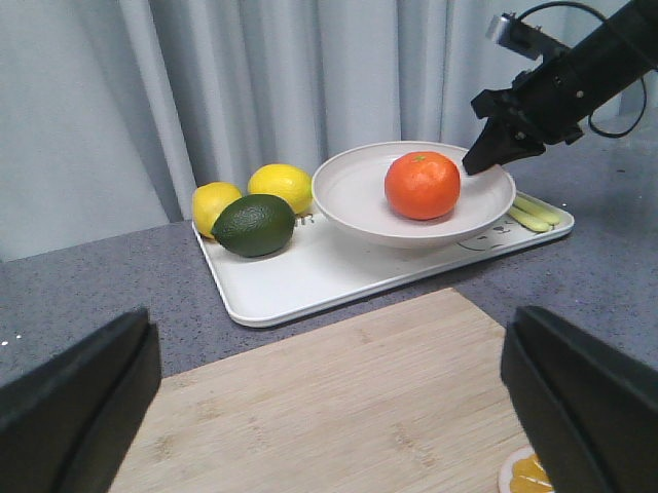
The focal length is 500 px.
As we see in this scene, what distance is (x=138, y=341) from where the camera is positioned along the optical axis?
0.087 m

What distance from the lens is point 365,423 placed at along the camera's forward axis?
1.025ft

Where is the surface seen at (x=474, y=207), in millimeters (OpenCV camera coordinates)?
(142, -15, 496)

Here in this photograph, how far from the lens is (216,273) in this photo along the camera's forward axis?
49.6 centimetres

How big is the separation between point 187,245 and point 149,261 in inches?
1.79

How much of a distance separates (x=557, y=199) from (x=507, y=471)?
41.9cm

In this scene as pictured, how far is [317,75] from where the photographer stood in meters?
0.679

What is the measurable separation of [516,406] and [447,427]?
0.230 m

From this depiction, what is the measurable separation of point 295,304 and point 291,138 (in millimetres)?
301

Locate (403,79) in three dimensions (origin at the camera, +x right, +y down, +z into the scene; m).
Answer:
(0.108, -0.211, 0.741)

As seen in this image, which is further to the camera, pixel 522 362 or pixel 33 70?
pixel 33 70

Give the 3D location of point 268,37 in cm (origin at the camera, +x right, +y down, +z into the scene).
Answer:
(-7.6, -23.1, 62.6)

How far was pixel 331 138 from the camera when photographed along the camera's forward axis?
72.9 centimetres

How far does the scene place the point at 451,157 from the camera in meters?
0.561

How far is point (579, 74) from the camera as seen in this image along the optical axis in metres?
0.419

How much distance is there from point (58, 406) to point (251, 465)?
0.254m

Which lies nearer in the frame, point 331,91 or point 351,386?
point 351,386

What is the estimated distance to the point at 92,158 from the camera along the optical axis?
57.4 centimetres

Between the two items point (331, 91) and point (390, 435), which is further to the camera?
point (331, 91)

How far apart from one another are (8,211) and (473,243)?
505mm

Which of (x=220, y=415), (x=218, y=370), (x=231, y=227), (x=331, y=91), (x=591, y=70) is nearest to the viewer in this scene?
(x=220, y=415)

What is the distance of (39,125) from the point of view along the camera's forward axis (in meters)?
0.539

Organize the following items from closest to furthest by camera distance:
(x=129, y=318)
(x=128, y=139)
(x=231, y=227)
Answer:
1. (x=129, y=318)
2. (x=231, y=227)
3. (x=128, y=139)
